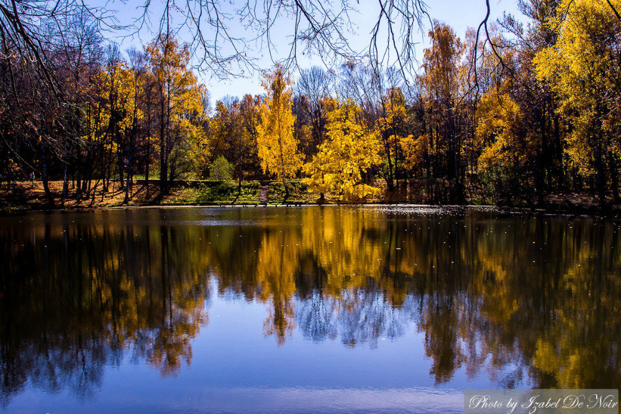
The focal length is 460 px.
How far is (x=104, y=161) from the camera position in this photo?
3619 centimetres

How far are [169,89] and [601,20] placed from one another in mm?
27670

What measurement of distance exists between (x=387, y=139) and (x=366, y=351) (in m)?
34.2

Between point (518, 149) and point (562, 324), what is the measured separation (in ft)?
78.9

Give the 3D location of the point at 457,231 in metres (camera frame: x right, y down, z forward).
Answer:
(5.34, 0.88, 16.70)

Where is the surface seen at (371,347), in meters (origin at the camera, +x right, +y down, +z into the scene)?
(0.72, 1.67, 5.45)

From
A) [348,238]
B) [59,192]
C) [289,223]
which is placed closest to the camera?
[348,238]

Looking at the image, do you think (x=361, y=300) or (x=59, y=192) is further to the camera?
(x=59, y=192)

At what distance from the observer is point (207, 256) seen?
11688 mm

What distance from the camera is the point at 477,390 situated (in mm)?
4363

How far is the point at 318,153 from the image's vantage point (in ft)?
107

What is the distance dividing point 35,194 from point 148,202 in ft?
24.8

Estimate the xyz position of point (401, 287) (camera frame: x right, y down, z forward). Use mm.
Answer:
(1634, 1439, 8281)

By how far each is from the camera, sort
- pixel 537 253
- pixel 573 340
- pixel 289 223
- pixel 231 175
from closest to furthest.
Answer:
pixel 573 340
pixel 537 253
pixel 289 223
pixel 231 175

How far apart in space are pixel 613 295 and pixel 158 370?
7.11 metres

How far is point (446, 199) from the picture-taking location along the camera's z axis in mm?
33250

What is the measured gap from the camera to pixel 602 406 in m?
4.04

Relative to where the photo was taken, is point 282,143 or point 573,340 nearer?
point 573,340

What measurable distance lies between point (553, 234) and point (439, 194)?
1854cm

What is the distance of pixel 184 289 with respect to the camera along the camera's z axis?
8273mm

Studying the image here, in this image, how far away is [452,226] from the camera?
18.2 m

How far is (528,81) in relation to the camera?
2258cm

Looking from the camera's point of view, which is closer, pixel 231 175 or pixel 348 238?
pixel 348 238
